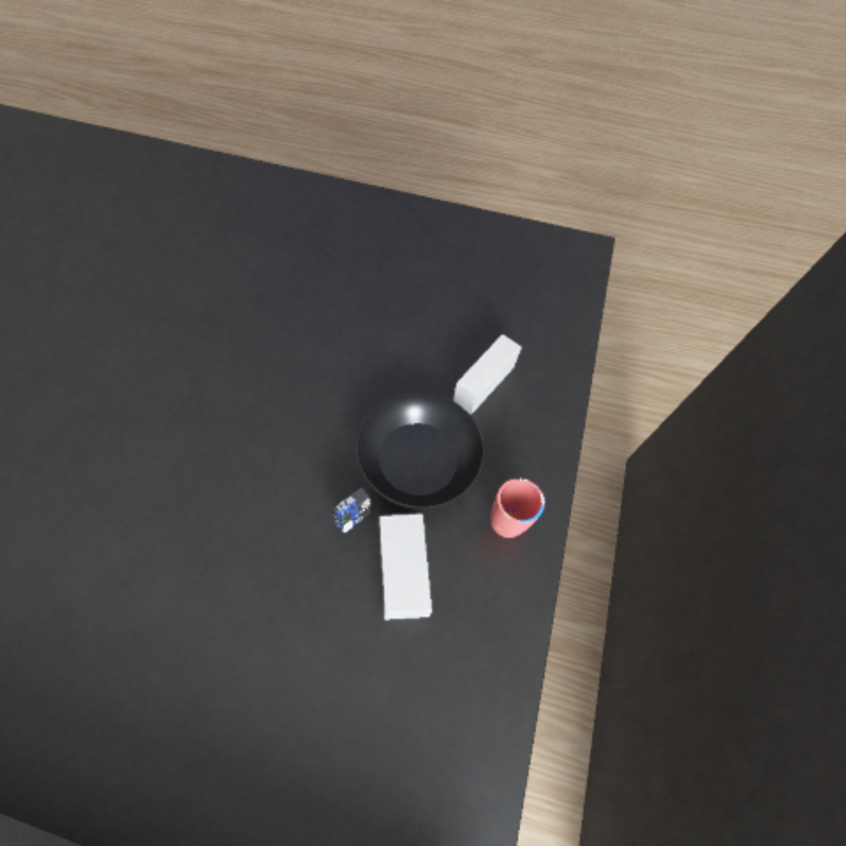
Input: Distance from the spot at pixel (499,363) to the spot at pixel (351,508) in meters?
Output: 0.286 metres
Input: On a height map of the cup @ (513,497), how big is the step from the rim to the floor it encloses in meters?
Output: 0.077 metres
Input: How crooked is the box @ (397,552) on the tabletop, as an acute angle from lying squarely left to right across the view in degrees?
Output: 85°
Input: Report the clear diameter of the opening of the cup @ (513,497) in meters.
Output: 0.049 metres
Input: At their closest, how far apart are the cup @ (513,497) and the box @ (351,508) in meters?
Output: 0.150 metres
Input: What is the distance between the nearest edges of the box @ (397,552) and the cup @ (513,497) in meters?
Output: 0.086 metres
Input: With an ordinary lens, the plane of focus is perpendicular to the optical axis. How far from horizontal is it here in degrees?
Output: 27°
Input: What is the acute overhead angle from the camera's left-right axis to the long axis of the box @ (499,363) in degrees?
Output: 51°
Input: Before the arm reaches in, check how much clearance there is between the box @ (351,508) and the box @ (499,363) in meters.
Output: 0.197 metres
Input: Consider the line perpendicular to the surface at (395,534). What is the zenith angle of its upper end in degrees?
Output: 0°
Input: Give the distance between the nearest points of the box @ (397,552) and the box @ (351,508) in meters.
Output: 0.021 metres
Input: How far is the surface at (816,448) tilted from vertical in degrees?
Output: 0°
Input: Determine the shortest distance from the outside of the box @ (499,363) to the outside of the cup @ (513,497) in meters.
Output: 0.132 metres
